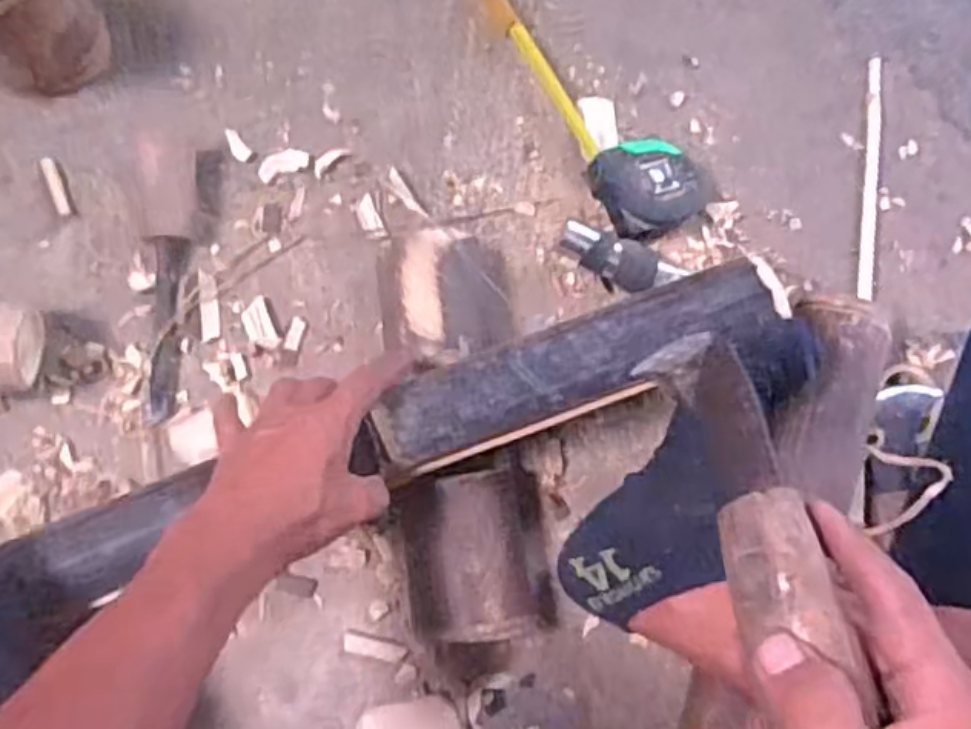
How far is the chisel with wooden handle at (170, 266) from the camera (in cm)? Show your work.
Opposite edges: (161, 135), (173, 412)
Real size ≈ 19.8 cm
Size in pixels = √((173 - 161)² + (412 - 135)²) = 277 px
Focal length ≈ 880 px
Distance = focal length · real size / size in pixels = 880 · 19.8 / 277 = 62.9 cm
